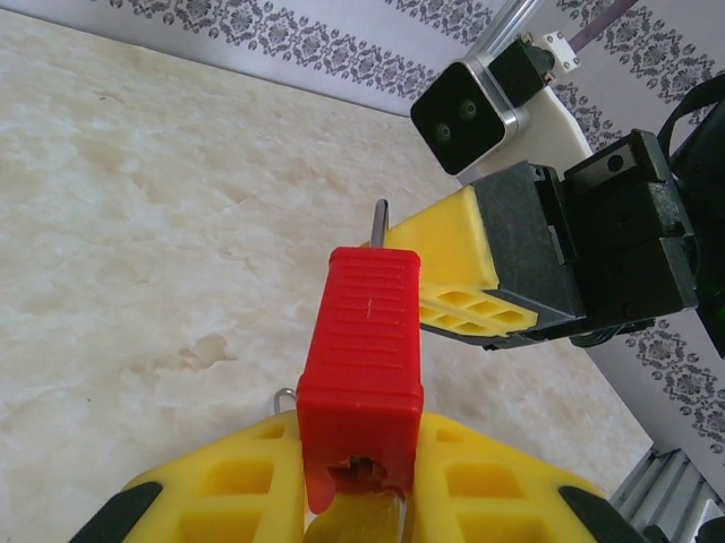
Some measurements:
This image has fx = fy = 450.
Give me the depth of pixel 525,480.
6.4 centimeters
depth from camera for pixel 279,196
51.7 centimeters
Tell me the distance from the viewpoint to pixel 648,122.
66.7 centimeters
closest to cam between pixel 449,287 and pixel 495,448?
pixel 495,448
